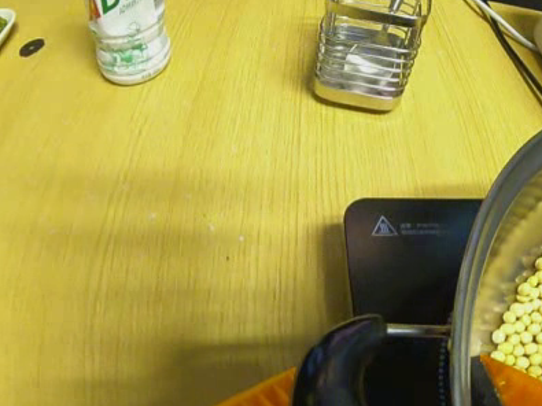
camera range to point (106,288) (cm):
25.7
distance from camera to point (261,154) (cm):
31.7
straight-line distance point (246,259) to point (196,244) (cm):
3.4
camera range to point (246,259) (cm):
26.9
point (515,18) z distance from camera (cm):
44.1
point (196,244) depth (from camera) (cm):
27.5
direct distance point (106,288)–point (40,299) (cm):
4.9
